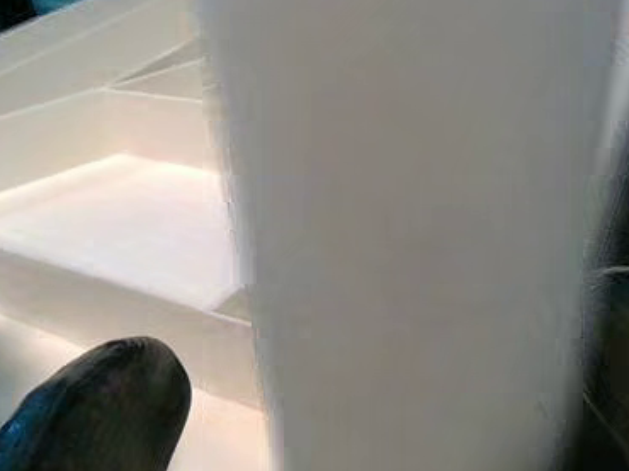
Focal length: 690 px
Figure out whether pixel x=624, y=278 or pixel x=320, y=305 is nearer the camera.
Pixel x=320, y=305
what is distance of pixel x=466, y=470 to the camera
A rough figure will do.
3 in
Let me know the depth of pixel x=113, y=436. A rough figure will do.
3 in
